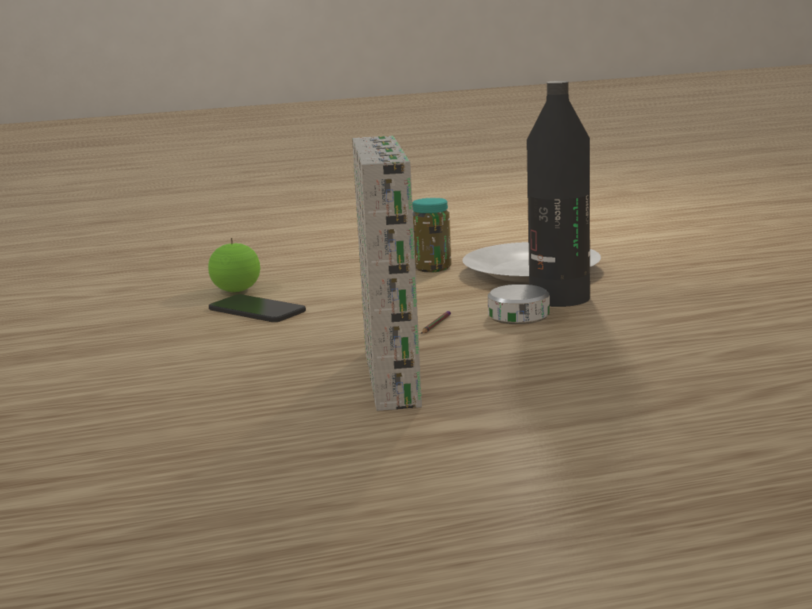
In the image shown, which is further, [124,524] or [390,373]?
[390,373]

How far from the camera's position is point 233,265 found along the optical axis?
5.571 feet

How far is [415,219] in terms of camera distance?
1777 mm

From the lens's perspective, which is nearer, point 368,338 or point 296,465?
point 296,465

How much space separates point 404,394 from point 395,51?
349.1cm

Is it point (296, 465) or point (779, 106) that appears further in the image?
point (779, 106)

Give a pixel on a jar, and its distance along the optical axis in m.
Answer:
(431,235), 1.773 m

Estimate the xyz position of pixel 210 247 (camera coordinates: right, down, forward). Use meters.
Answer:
(-0.361, -0.106, 2.052)

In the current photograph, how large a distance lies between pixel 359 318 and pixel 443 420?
406 millimetres

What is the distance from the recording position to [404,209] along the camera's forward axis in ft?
3.840

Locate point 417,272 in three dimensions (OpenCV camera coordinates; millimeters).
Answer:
(19, -52, 1802)

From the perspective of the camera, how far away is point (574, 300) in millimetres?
1578

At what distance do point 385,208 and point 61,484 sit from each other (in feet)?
1.404

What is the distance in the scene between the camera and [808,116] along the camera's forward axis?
10.966ft

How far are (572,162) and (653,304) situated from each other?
23.2 centimetres

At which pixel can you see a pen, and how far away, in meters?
[436,322], 1.517 meters

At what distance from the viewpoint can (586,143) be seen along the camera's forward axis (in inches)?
60.28

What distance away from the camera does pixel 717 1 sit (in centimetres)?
481.3

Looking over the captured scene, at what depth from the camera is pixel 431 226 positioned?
5.805ft
